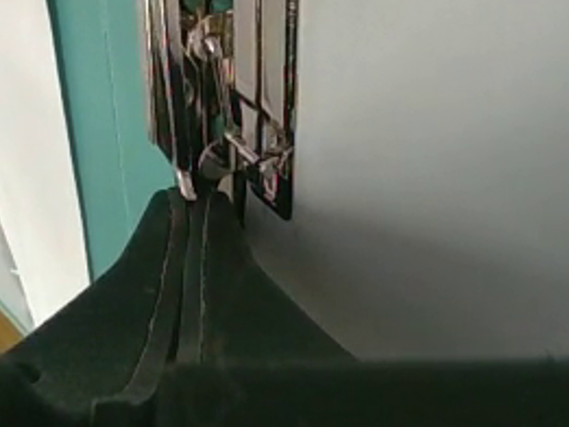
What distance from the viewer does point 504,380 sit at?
0.118ft

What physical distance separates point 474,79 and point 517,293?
0.091 ft

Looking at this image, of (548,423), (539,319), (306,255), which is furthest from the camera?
(306,255)

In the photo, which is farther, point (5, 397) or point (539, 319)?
point (539, 319)

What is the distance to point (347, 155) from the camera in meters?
0.12

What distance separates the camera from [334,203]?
0.406 feet

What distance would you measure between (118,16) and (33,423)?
114mm

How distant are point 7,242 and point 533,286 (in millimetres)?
178

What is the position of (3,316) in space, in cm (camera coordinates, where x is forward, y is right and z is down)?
(28.7, -9.4, 3.4)

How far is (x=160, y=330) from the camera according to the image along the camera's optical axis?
87 millimetres

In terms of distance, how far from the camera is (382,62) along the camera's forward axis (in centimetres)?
10.4

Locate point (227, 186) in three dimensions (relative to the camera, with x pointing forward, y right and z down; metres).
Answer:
(0.141, -0.009, -0.005)

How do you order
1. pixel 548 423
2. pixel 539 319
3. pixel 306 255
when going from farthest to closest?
pixel 306 255
pixel 539 319
pixel 548 423

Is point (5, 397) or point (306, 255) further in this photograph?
point (306, 255)

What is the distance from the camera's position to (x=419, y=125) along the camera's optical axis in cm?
10.4

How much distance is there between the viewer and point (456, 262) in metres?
0.11

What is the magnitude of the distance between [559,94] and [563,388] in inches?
2.32

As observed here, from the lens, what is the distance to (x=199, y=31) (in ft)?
0.41

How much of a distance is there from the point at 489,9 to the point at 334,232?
0.05 m

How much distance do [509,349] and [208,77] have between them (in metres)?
0.06

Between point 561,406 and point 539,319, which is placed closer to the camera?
point 561,406

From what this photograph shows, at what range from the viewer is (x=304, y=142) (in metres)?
0.12

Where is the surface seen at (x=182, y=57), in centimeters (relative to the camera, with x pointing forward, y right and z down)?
(12.8, -1.6, -2.4)
